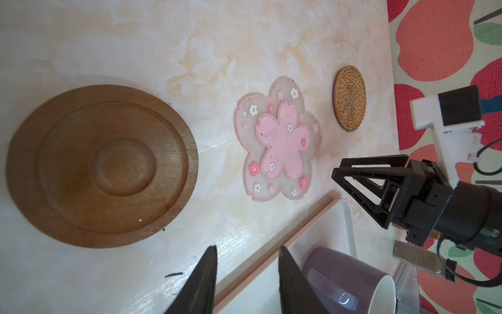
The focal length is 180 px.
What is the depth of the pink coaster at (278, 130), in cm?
22.1
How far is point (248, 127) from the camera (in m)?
0.200
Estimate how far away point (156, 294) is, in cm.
15.1
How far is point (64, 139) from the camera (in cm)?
11.2
